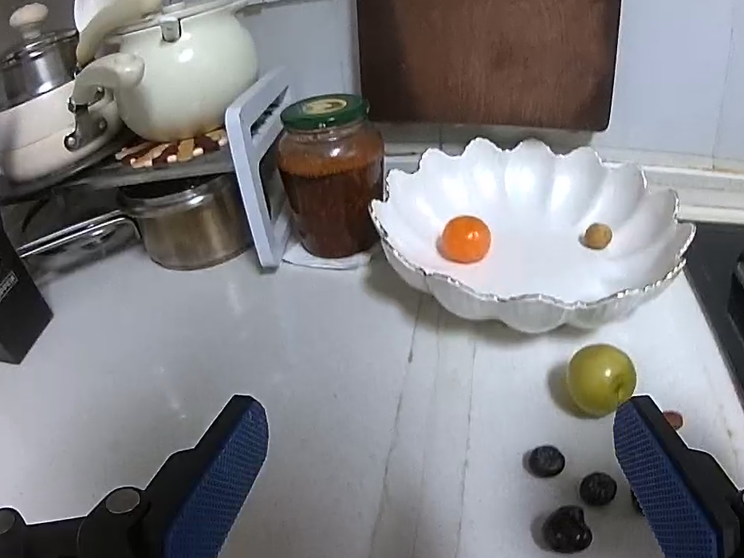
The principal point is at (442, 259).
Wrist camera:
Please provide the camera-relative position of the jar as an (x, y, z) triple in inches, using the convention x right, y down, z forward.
(-3.7, -3.2, 16.3)
